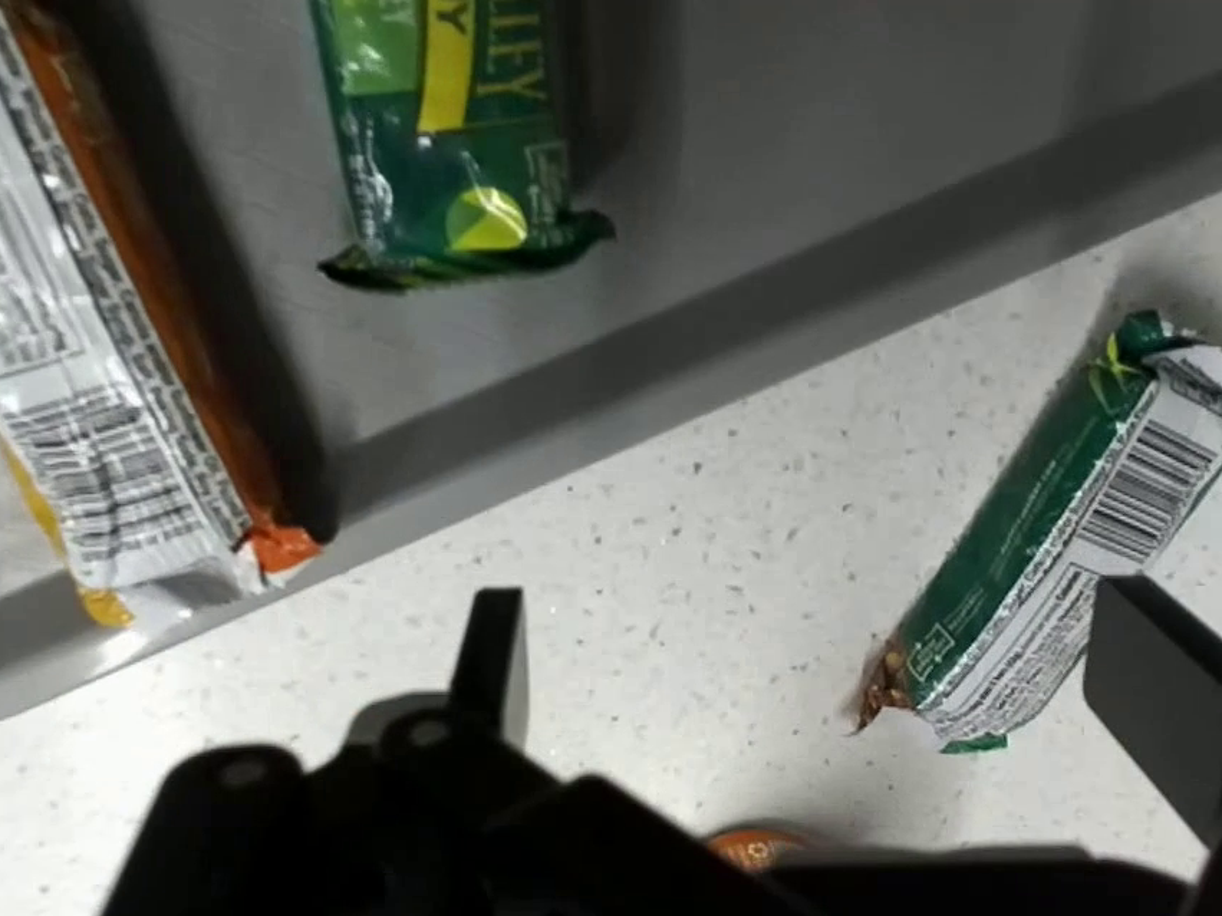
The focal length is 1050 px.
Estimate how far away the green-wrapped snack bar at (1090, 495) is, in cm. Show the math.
Real size: about 11.1 cm
Edge pixels: (923, 717), (1207, 343)
Size in the image = sqrt((1207 - 923)^2 + (717 - 343)^2) = 470 px
Depth = focal length * real size / size in the image = 1050 * 11.1 / 470 = 24.8 cm
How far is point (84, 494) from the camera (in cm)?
19.0
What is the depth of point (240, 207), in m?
0.202
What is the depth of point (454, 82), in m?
0.178
